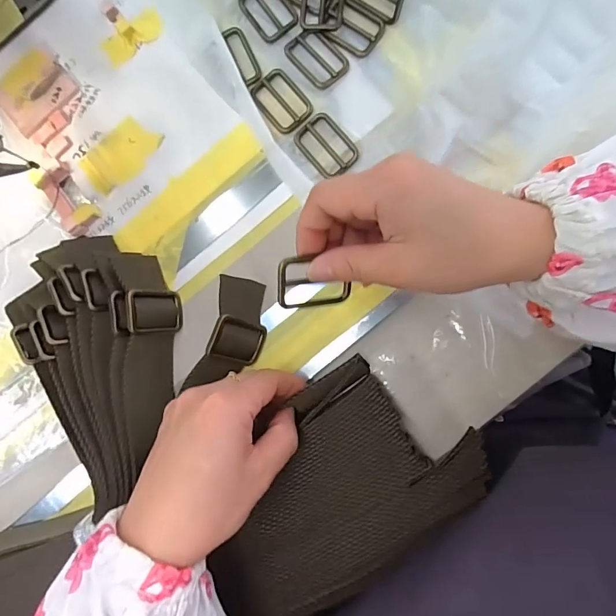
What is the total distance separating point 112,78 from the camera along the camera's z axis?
31.4 cm

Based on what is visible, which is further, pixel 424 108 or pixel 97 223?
pixel 97 223

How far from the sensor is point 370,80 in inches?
11.33

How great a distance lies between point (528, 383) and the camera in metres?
0.269

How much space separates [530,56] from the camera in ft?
0.837

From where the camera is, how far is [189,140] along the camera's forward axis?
305 millimetres

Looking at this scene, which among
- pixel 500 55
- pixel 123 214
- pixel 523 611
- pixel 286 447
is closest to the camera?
pixel 523 611

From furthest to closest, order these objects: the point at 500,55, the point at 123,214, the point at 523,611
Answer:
the point at 123,214 → the point at 500,55 → the point at 523,611

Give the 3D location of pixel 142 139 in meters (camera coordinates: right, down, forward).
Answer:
(-0.123, -0.125, 0.307)

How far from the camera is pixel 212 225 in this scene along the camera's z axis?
30.1cm

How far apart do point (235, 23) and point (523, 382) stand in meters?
0.321

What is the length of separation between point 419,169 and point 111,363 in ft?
0.715

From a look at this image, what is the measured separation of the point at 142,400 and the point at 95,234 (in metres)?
0.131

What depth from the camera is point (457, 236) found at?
0.182 meters

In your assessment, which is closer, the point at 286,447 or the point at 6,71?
the point at 286,447

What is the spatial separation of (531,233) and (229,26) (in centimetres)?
26.3

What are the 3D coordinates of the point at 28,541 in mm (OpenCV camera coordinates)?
(-191, 159, 282)

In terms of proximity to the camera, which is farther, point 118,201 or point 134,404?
point 118,201

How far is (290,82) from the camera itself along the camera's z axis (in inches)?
11.50

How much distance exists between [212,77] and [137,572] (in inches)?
11.91

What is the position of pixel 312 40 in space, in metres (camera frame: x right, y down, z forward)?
(0.003, -0.189, 0.292)

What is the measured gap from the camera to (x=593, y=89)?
0.815 feet

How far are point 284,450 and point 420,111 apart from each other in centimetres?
23.3
